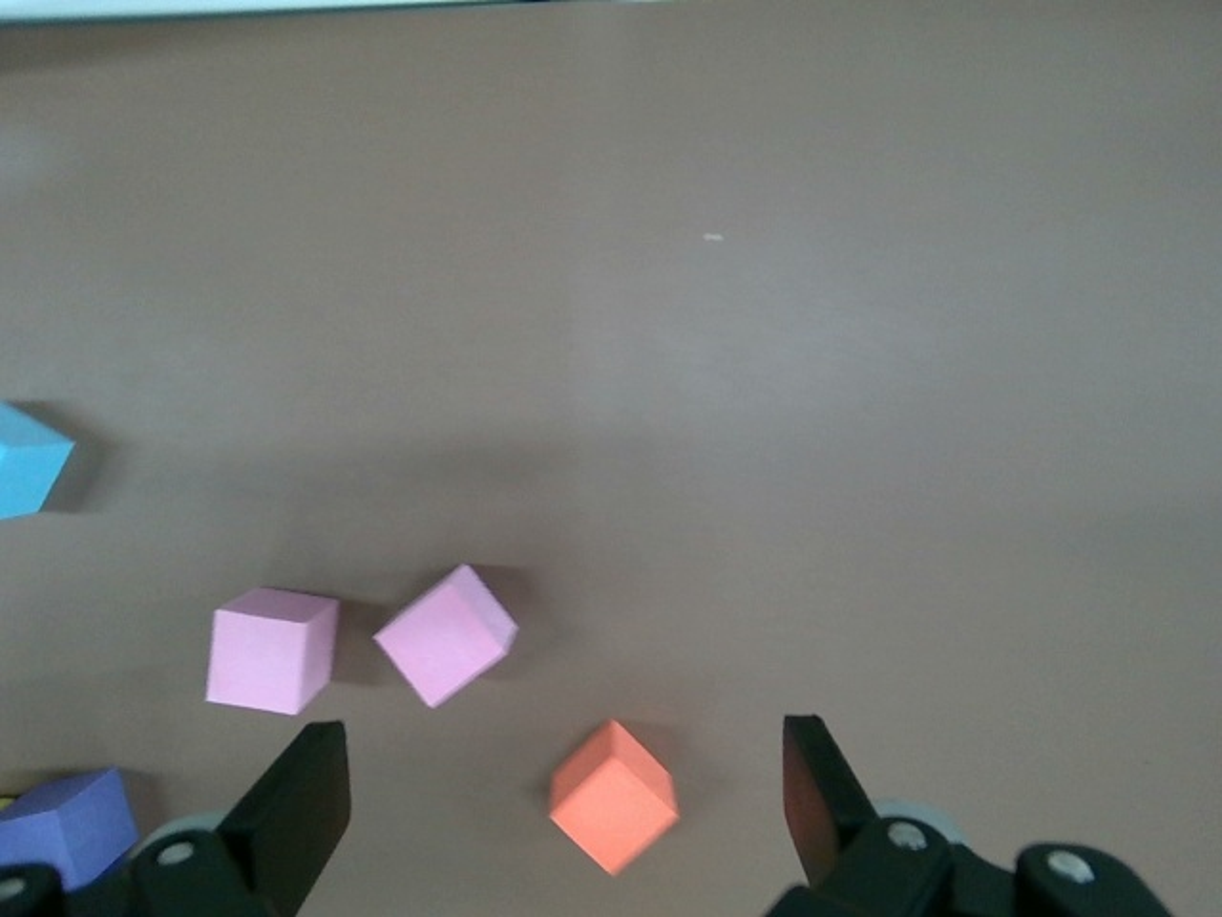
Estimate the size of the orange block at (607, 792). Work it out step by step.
Physical span ≈ 8.4 cm
Edges: (570, 755), (655, 840)
Span in the image = √((655 - 570)² + (840 - 755)²) = 120 px
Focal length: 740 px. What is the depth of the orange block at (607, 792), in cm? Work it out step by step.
Distance from the camera = focal length × physical span / span in the image = 740 × 8.4 / 120 = 51.8 cm
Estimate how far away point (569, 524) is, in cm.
53.2
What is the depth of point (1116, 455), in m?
0.525
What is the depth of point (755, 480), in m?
0.528
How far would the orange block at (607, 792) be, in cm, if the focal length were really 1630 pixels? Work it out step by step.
Distance from the camera = focal length × physical span / span in the image = 1630 × 8.4 / 120 = 114.1 cm
